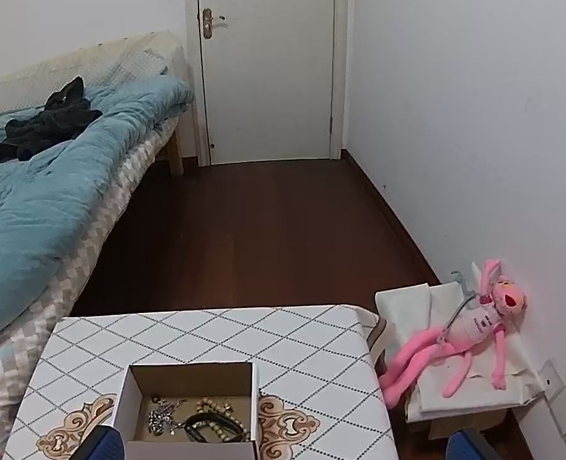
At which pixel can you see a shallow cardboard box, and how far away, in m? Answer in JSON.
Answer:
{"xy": [190, 454], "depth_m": 0.383}

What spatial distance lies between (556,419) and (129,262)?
5.333 feet

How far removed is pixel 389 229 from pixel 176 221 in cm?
102.6

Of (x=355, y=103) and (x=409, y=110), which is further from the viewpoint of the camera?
(x=355, y=103)

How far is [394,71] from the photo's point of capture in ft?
5.211

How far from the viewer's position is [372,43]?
5.914ft

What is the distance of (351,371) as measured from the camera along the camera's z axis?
541mm

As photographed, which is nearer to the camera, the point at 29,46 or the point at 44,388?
the point at 44,388

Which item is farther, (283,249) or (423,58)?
(283,249)

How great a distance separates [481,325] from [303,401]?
0.574 meters

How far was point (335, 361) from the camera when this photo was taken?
558mm

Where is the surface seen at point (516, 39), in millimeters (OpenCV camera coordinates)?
(567, -519, 767)

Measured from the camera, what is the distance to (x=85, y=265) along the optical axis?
85.0cm

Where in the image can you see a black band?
(222, 421)

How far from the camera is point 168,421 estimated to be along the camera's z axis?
0.460 meters

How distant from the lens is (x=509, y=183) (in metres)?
0.880

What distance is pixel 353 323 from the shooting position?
2.073 ft

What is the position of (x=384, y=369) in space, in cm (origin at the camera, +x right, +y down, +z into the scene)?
(24.4, 32.4, 85.9)

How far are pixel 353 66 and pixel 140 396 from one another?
2.128 meters
